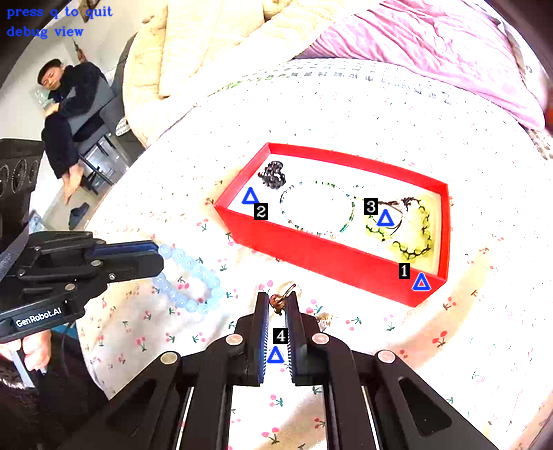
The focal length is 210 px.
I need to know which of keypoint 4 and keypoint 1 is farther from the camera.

keypoint 4

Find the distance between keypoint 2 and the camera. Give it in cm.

19.1

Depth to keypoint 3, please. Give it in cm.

15.2

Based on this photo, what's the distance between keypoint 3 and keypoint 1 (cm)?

6.1

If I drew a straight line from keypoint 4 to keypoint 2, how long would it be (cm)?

13.9

